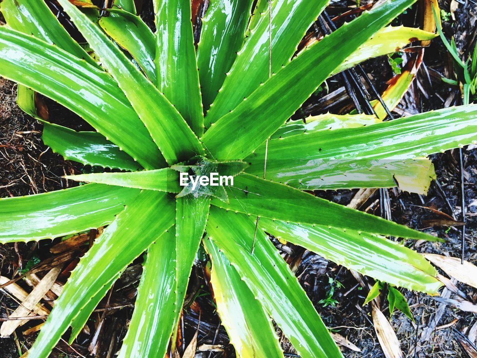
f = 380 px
> The spiky green leaf at pixel (x=361, y=253) less wide than 50mm?
a. Yes b. No
b
> How far is it from the spiky green leaf at pixel (x=361, y=253) over to the green plant at pixel (x=390, y=298)?
a. 238mm b. 114mm
a
> The spiky green leaf at pixel (x=361, y=253) is how far from the camera?
a. 669mm b. 329mm c. 1364mm
a
